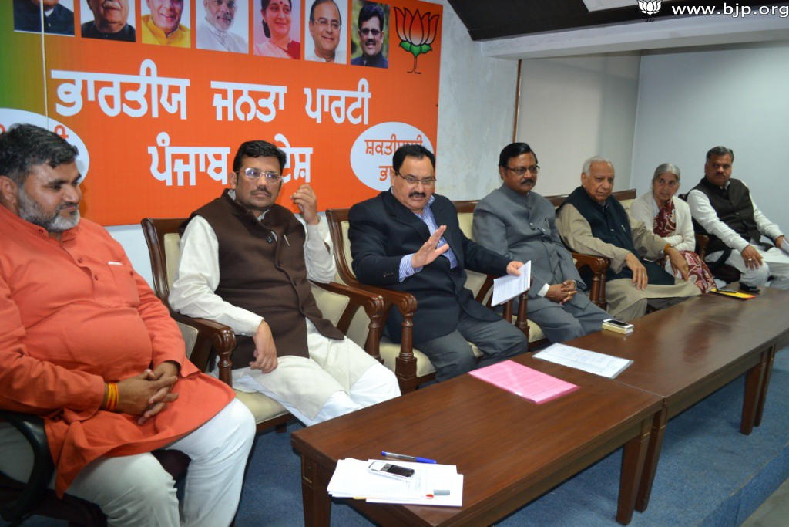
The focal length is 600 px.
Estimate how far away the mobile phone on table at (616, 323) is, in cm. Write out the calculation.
Opposite edges: (605, 320), (633, 327)
Actual span ≈ 12.6 cm
Apparent span = √((633 - 605)² + (327 - 320)²) = 29 px
Depth = focal length × actual span / apparent span = 600 × 12.6 / 29 = 260.7 cm
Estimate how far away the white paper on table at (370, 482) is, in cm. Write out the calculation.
Opposite edges: (327, 485), (428, 490)
Actual span ≈ 23.5 cm
Apparent span = √((428 - 327)² + (490 - 485)²) = 101 px
Depth = focal length × actual span / apparent span = 600 × 23.5 / 101 = 139.6 cm
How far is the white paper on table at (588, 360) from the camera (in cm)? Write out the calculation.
Opposite edges: (541, 350), (624, 370)
Actual span ≈ 31.5 cm
Apparent span = √((624 - 541)² + (370 - 350)²) = 85 px
Depth = focal length × actual span / apparent span = 600 × 31.5 / 85 = 222.4 cm
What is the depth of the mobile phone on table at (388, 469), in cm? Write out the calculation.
Opposite edges: (369, 464), (412, 475)
Actual span ≈ 10.7 cm
Apparent span = √((412 - 369)² + (475 - 464)²) = 44 px
Depth = focal length × actual span / apparent span = 600 × 10.7 / 44 = 145.9 cm
